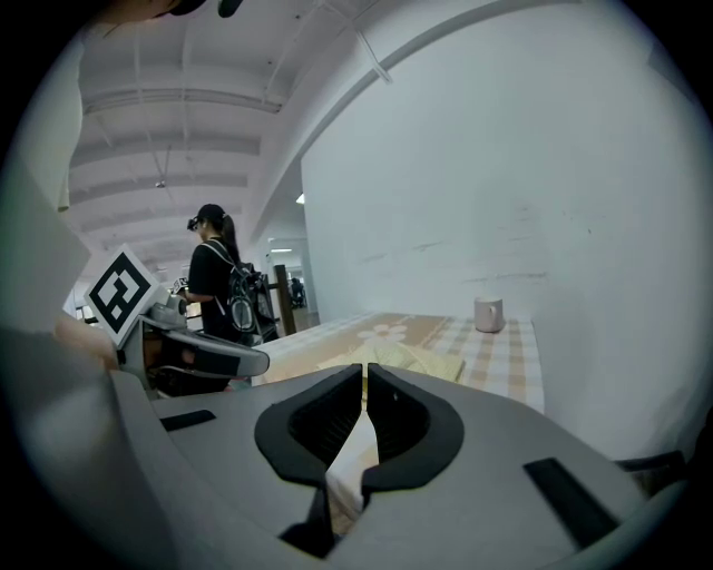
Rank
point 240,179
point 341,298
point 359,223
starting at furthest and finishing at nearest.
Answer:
point 240,179 → point 341,298 → point 359,223

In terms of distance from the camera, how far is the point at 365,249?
882mm

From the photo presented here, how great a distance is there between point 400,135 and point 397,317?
0.834 meters

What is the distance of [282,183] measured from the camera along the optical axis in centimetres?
166.9

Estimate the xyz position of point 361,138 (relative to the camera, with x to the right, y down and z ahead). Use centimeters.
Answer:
(-1.0, -81.2, 77.8)

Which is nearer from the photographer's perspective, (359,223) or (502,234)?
(502,234)

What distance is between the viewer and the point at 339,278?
1089 mm

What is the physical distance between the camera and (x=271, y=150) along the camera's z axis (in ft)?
6.153

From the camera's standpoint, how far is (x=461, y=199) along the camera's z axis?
19.99 inches

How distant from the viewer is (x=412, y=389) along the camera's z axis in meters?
0.066

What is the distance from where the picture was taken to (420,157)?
57.8 cm

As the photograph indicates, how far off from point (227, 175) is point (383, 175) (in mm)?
4419

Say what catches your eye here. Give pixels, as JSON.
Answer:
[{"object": "pants", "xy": [407, 360]}]

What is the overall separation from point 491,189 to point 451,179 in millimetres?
149

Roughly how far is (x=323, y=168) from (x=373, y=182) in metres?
0.561

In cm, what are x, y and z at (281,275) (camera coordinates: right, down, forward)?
(-117.2, -10.1, 226.9)

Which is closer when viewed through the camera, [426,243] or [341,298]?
[426,243]

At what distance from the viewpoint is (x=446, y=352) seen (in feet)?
1.186
